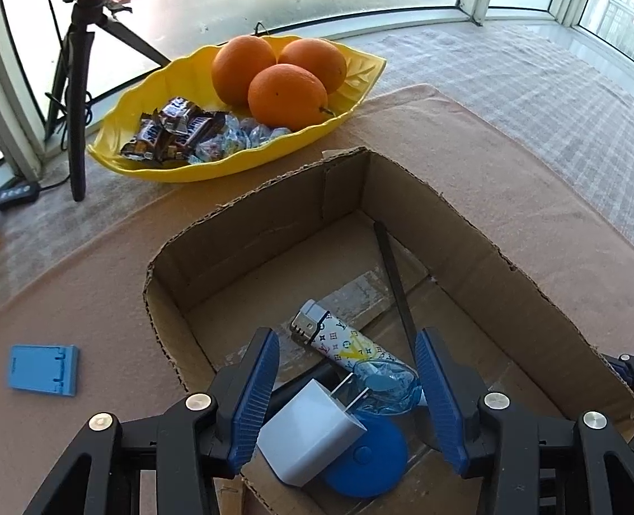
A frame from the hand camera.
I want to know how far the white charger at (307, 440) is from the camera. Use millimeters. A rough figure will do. About 144 millimeters.
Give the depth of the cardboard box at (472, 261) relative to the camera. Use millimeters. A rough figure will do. About 194 millimeters.
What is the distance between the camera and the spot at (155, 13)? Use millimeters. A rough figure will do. About 305 millimeters.
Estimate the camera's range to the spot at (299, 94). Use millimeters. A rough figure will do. About 270 millimeters.
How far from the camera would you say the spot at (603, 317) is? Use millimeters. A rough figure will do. About 214 millimeters.
